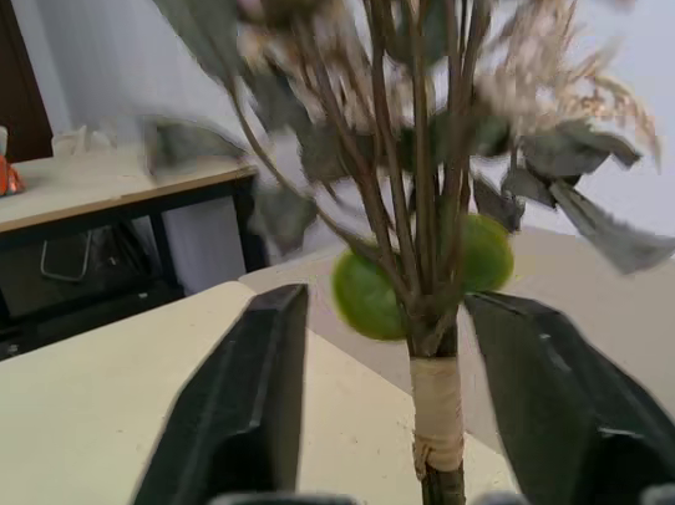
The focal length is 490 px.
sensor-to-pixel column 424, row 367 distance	0.120 m
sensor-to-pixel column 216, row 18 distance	0.100 m
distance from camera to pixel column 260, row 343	0.075 m
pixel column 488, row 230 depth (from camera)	0.124 m
